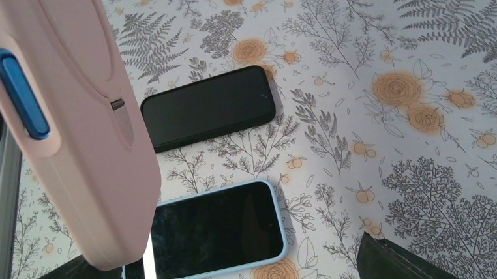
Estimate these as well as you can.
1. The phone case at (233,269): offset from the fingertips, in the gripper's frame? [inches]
left 0.4 / down 4.5 / forward 4.0
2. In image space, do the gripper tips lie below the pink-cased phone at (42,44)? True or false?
true
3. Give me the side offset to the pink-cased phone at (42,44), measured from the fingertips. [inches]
left 1.8
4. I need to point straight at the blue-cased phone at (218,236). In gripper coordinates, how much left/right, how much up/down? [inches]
left 0.9 / down 3.9
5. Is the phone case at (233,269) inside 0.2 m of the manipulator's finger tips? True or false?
true
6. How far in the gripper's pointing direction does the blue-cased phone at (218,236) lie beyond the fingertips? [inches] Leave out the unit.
4.9
